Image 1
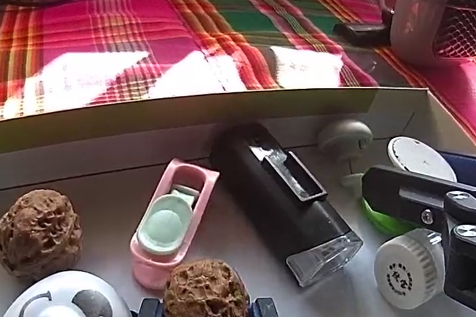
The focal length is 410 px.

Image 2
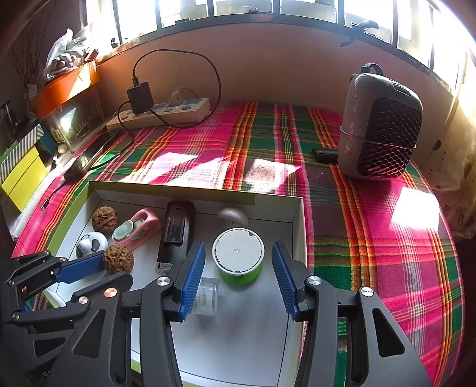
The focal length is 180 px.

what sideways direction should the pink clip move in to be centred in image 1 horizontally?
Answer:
right
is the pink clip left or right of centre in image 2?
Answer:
left
